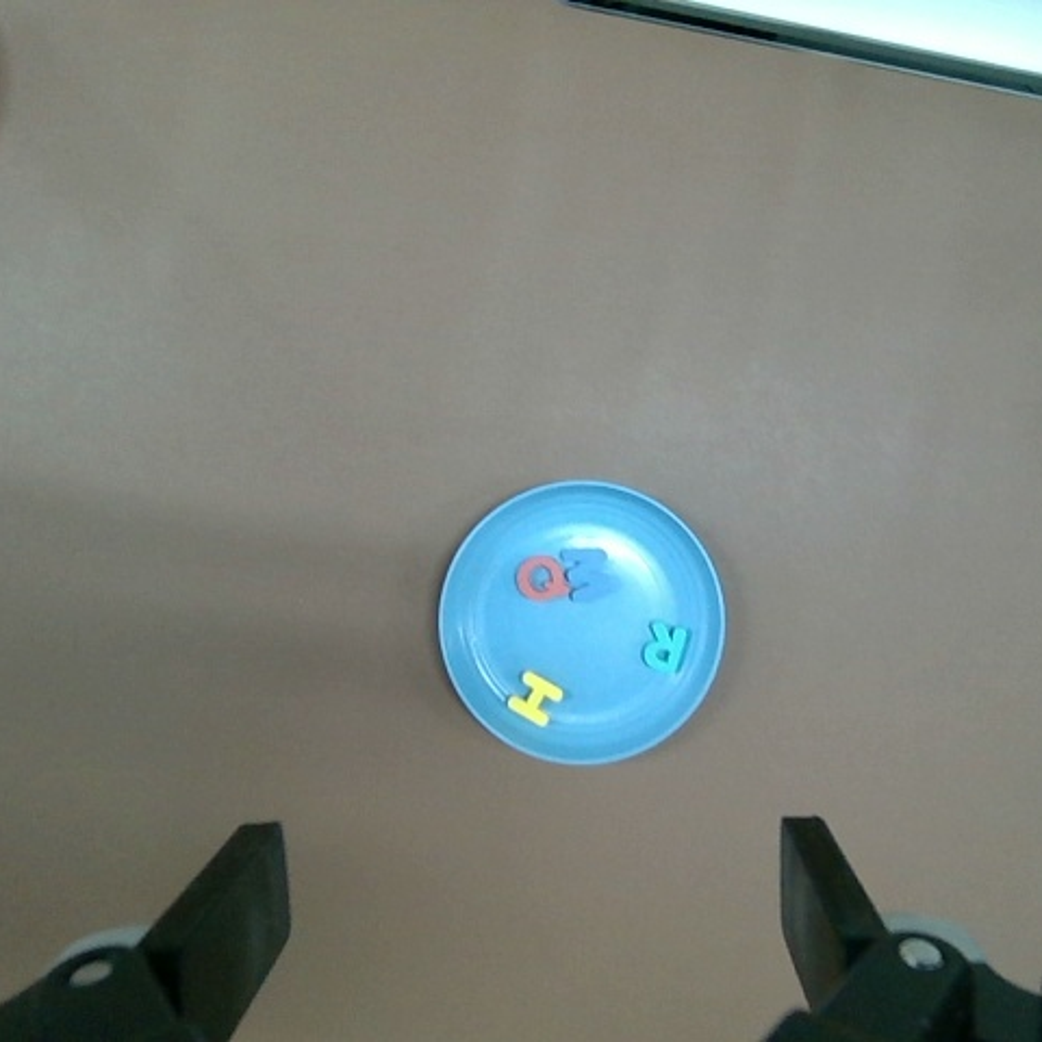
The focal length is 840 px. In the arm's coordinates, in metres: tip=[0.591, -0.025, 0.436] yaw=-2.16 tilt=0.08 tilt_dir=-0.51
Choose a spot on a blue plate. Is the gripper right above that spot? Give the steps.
Blue plate: at (582, 608)
Spot straight below the gripper: (575, 589)
Gap right in the picture ~ 0.005 m
Gap up in the picture ~ -0.013 m
Picture right, in the arm's axes = (cos(yaw), sin(yaw)) = (cos(-2.16), sin(-2.16)) = (-0.556, -0.831)
Picture up, in the arm's axes = (-sin(yaw), cos(yaw)) = (0.831, -0.556)
Move = gap right * picture right + gap up * picture up = 0.005 * (-0.556, -0.831) + (-0.013) * (0.831, -0.556) = (-0.014, 0.003) m
New position = tip + move = (0.591, -0.025) + (-0.014, 0.003) = (0.577, -0.022) m
Distance to move = sqrt((-0.014)**2 + 0.003**2) = 0.014 m
Lined up (within 0.02 m)? 0.014 < 0.02, so yes
